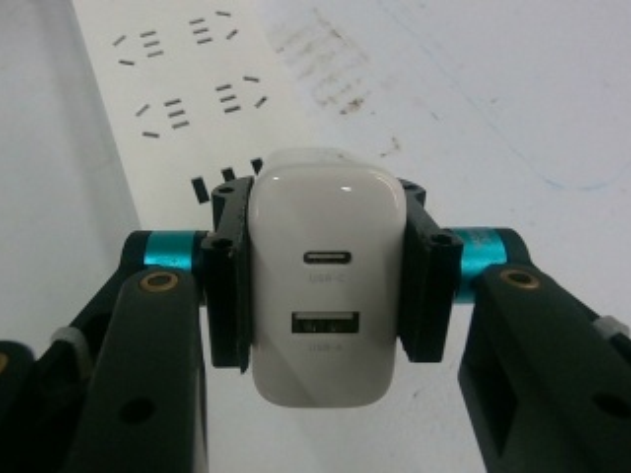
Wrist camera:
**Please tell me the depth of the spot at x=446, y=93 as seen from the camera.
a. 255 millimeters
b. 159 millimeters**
a

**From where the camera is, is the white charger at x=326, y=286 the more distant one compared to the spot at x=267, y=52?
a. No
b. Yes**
a

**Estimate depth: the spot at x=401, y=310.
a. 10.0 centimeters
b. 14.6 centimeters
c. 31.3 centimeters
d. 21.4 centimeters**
a

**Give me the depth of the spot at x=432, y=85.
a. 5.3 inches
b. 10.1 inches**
b

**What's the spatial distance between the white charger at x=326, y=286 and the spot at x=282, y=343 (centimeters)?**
1.7 centimeters

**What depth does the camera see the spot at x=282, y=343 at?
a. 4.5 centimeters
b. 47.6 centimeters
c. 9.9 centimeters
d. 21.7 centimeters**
c

